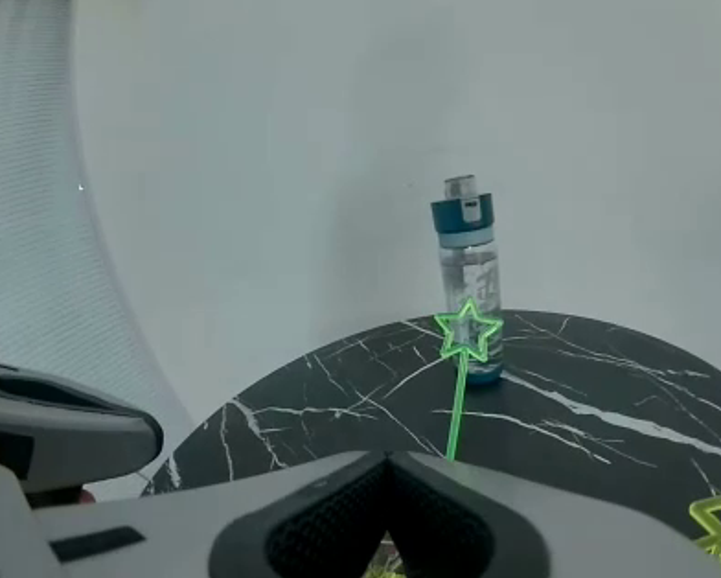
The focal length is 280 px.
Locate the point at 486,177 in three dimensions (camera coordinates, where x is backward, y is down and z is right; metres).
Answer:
(-0.536, -0.242, 0.263)

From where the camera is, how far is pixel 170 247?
2.730 ft

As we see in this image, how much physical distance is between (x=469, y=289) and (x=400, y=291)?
39.5 centimetres

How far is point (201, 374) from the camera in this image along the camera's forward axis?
99.1 cm

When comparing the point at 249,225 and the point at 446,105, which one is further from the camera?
the point at 249,225

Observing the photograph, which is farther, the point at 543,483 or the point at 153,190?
the point at 153,190

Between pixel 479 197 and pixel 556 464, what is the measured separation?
0.916 ft

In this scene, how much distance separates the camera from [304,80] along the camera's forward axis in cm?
58.6

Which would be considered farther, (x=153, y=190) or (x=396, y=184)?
(x=153, y=190)

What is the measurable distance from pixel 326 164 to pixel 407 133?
7.90 inches

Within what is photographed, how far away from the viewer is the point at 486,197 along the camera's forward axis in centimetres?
26.8

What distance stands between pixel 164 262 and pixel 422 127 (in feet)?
2.904

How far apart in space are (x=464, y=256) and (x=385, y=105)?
0.465m

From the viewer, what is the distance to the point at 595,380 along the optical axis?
26.9cm

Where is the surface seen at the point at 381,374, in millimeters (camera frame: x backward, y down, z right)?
(-425, 136, 32)

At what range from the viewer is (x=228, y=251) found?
78.0 centimetres

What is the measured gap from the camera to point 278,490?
66mm

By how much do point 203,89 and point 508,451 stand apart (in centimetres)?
101.3

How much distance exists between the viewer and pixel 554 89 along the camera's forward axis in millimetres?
415

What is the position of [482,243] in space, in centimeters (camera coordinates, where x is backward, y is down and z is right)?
(-28.2, -5.1, 13.2)

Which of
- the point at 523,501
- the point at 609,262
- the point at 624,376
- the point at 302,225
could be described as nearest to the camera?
the point at 523,501

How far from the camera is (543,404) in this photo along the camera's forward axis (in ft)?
0.881

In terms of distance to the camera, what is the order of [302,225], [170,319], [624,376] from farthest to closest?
1. [170,319]
2. [302,225]
3. [624,376]
